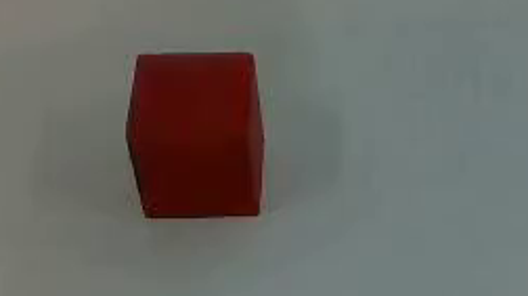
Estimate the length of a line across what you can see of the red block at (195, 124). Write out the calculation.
True size ≈ 6.3 cm
Edges: (194, 56), (197, 218)
Size in the image = √((197 − 194)² + (218 − 56)²) = 162 px
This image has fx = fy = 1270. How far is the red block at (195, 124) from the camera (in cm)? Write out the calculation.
Distance = focal length × true size / size in the image = 1270 × 6.3 / 162 = 49.4 cm
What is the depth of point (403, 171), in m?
0.54
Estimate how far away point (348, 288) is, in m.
0.49
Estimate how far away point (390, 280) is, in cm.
49.6
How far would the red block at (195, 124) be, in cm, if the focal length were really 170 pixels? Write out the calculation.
Distance = focal length × true size / size in the image = 170 × 6.3 / 162 = 6.6 cm
